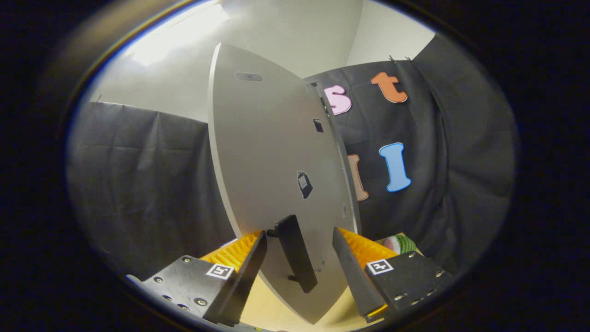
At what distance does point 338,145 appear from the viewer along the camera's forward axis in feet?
1.35

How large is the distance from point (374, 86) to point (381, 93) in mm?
67

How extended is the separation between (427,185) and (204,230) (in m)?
1.44

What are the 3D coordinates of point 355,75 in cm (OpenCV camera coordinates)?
(35.3, -70.3, 72.1)

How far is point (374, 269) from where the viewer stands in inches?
2.49

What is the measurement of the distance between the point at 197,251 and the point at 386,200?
1223 mm

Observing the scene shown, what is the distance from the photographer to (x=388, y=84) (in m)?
0.66

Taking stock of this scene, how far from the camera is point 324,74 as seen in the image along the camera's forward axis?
31.12 inches

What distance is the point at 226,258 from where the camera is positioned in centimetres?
8.5

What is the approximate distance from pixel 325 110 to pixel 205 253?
3.655 feet

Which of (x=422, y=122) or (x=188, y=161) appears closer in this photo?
(x=422, y=122)

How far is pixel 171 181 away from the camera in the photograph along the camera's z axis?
2.143 ft

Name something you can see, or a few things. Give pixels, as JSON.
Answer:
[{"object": "grey shoe cabinet door", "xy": [267, 152]}, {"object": "black bar handle", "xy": [297, 253]}]

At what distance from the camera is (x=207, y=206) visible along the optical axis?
2.920 feet

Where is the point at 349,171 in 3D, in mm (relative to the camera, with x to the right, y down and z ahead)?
(144, -2, 419)

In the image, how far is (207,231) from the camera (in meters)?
0.81
